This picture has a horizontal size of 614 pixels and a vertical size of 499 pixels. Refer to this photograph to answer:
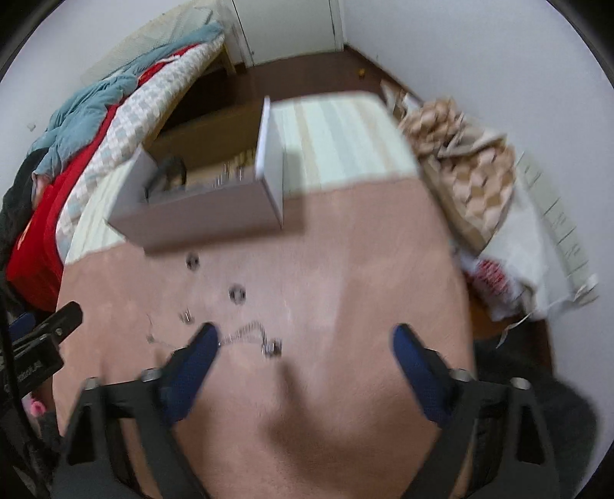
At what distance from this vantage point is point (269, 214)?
20.4 cm

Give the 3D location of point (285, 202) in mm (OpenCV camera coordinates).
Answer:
(-20, -59, 234)

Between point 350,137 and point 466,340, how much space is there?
0.26m

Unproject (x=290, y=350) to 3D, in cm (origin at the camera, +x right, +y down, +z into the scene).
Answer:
(-1.2, 6.9, 17.3)

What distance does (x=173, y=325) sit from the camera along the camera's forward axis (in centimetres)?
19.6

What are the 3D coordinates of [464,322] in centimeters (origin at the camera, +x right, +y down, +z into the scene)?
(13.6, 5.3, 16.5)

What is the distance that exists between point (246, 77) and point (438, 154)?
1774 millimetres

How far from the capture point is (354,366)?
0.529 ft

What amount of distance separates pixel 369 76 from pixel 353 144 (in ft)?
4.95

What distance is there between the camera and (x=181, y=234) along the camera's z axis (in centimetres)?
21.8

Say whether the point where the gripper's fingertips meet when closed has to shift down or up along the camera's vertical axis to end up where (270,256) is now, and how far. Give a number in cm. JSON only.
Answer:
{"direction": "up", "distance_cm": 4.0}

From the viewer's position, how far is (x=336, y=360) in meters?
0.17

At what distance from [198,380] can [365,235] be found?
173mm

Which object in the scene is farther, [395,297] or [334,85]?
[334,85]

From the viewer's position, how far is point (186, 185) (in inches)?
10.76

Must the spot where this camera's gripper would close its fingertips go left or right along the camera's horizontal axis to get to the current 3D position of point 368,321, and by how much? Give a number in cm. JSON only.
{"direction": "right", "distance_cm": 4.7}

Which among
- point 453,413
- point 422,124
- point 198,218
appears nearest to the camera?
point 453,413

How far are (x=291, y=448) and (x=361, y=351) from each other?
3.77 inches

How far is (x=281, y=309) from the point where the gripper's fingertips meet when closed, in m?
0.06

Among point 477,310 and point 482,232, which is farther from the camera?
point 477,310

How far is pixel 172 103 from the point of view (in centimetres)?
64.8

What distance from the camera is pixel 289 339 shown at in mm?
177

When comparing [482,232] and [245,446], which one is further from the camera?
[482,232]

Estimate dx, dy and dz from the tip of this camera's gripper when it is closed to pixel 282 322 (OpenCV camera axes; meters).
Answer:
(-0.020, 0.012, 0.055)

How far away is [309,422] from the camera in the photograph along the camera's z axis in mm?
147

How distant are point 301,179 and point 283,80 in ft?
5.32

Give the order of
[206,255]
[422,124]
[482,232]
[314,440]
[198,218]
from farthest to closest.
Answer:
[422,124] → [482,232] → [206,255] → [198,218] → [314,440]
